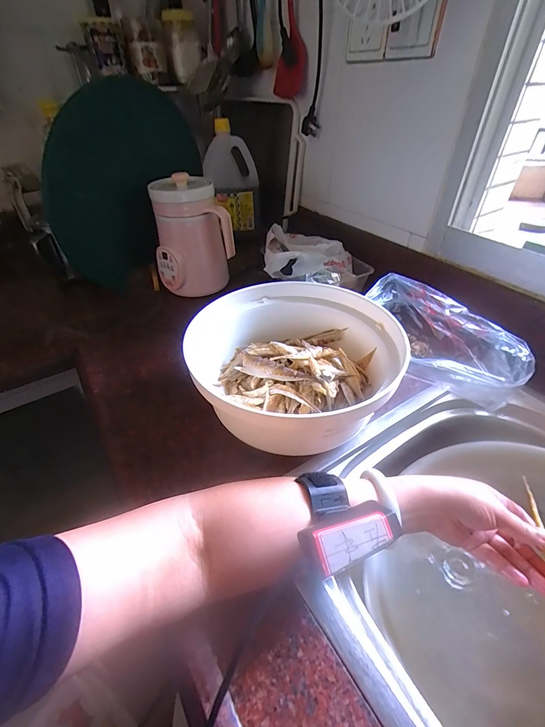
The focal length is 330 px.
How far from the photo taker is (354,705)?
0.224 m

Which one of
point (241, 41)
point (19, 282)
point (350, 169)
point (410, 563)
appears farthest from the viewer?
point (19, 282)

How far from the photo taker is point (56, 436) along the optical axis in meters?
0.604

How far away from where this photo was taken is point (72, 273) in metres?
0.748

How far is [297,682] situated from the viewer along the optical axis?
0.233 metres

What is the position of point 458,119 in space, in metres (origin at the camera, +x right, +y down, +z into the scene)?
(0.265, -0.348, 0.473)

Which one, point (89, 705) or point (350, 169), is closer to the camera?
point (89, 705)

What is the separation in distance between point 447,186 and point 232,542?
22.60 inches

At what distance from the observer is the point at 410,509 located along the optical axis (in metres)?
0.297

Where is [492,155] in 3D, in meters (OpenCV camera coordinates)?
(0.339, -0.321, 0.511)

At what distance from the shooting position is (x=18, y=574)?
0.177 meters

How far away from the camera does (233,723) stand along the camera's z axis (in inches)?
8.55

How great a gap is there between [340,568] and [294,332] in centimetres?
32.0

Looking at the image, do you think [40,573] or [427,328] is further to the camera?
[427,328]

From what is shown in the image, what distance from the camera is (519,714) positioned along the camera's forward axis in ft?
0.983

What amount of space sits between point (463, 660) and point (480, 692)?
0.024 meters

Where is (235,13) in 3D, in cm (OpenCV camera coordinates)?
(-7.8, -75.0, 70.9)

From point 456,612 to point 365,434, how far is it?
0.663ft

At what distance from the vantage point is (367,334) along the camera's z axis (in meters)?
0.428

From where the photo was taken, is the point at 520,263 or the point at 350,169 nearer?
the point at 520,263

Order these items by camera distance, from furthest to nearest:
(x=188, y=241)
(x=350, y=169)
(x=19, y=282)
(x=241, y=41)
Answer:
1. (x=19, y=282)
2. (x=241, y=41)
3. (x=350, y=169)
4. (x=188, y=241)

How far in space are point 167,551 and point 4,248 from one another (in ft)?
3.146

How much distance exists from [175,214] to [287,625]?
1.850ft
